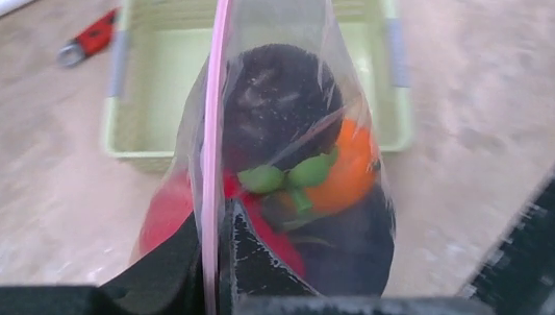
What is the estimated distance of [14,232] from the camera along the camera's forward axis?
475 millimetres

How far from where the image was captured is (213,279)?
0.270 feet

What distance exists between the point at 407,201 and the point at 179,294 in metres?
0.438

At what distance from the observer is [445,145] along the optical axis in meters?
0.503

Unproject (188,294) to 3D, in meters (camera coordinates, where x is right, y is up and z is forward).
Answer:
(-0.014, -0.022, 0.072)

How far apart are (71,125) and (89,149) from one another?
41 millimetres

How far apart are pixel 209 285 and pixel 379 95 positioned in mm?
446

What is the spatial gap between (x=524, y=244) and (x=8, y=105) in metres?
0.599

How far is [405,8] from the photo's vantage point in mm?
563

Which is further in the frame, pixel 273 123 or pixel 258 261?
pixel 273 123

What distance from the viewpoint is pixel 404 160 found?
49.9 centimetres

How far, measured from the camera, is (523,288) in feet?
1.478

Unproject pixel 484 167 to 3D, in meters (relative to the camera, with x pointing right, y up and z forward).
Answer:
(0.221, -0.010, 0.495)

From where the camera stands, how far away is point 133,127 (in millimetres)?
479

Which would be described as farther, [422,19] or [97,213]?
[422,19]

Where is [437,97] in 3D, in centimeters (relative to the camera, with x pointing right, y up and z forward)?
(18.3, 6.9, 52.2)

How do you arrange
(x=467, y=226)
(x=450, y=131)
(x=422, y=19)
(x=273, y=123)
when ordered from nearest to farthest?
(x=273, y=123)
(x=467, y=226)
(x=450, y=131)
(x=422, y=19)

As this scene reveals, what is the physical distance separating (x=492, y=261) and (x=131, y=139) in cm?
38.9

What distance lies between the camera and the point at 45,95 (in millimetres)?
529

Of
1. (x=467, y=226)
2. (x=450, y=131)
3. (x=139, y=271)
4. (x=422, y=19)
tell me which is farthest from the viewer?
(x=422, y=19)

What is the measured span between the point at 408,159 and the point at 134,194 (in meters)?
0.303

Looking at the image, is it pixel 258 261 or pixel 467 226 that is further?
pixel 467 226

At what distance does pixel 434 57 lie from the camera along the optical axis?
539mm
